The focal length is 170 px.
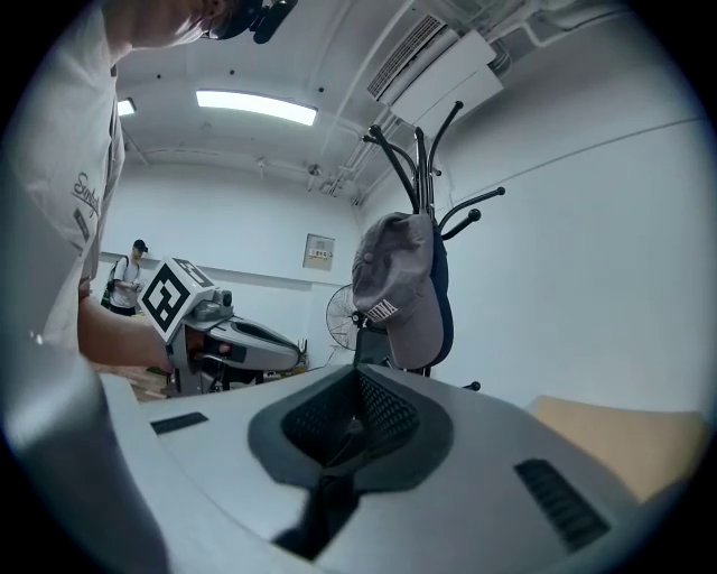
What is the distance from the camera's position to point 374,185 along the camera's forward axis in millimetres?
2509

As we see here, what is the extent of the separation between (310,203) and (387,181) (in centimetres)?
128.5

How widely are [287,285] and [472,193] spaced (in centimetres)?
251.6

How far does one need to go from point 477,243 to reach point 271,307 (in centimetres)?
258.8

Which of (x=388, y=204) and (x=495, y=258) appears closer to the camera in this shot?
(x=495, y=258)

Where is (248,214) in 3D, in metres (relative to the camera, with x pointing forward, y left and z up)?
(2.151, 1.664, 1.073)

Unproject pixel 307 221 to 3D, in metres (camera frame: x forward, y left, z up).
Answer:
(2.582, 0.844, 1.056)

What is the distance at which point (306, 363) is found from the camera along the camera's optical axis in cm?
250.5

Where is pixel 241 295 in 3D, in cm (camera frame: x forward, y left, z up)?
(214.1, 169.5, -13.0)

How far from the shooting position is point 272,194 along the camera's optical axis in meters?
2.31

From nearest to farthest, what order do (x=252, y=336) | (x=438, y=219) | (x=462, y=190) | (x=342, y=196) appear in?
(x=252, y=336)
(x=462, y=190)
(x=438, y=219)
(x=342, y=196)

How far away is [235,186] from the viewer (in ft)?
6.67

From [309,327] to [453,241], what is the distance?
227.1 cm

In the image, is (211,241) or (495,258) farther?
(211,241)

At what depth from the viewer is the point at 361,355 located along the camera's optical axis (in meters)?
1.44

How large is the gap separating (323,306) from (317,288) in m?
0.30

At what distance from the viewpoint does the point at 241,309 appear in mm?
2133

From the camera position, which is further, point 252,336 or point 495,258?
point 495,258

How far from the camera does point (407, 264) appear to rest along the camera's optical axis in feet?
0.85

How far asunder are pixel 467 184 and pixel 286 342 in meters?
1.66

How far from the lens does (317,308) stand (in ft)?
8.65

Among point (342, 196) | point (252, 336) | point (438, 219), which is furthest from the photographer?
point (342, 196)

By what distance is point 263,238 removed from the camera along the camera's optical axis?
2.27 m
